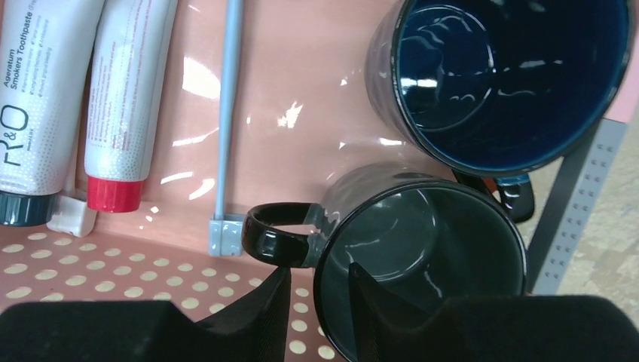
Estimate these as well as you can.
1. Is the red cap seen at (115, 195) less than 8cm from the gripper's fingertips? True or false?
False.
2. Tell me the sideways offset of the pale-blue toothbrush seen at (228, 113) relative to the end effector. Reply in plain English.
The horizontal offset in the image from the tool tip to the pale-blue toothbrush seen at (228, 113) is 5.4cm to the left.
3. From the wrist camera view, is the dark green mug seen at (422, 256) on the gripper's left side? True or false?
False.
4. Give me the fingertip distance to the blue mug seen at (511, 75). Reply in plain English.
The Euclidean distance from the gripper fingertips to the blue mug seen at (511, 75) is 13.9cm.
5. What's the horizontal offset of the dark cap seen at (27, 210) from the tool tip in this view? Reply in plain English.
The lateral shift required before the jaws line up with the dark cap seen at (27, 210) is 15.5cm to the left.
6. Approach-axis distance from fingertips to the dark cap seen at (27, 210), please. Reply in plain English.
In the pointing direction, the distance still to close between the jaws and the dark cap seen at (27, 210) is 3.6cm.
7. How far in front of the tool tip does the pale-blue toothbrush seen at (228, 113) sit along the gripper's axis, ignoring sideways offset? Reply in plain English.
Ignoring sideways offset, the pale-blue toothbrush seen at (228, 113) is ahead of the fingertips along the gripper's pointing direction by 8.7cm.
